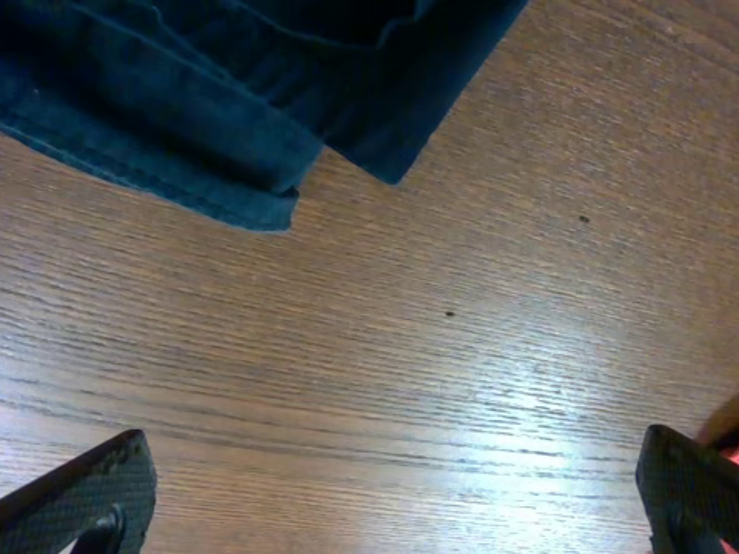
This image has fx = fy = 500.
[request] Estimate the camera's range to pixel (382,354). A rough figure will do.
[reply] Roughly 170 mm.
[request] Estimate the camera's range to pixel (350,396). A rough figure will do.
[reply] Roughly 175 mm.
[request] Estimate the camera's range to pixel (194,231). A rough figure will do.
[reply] Roughly 147 mm.
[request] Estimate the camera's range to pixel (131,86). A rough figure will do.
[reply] Roughly 102 mm.
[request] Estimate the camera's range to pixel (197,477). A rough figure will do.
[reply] Roughly 181 mm.
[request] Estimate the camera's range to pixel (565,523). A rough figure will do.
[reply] Roughly 213 mm.
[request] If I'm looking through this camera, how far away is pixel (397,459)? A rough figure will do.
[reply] About 188 mm from the camera.
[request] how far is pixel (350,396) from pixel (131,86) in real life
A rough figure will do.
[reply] About 115 mm apart.
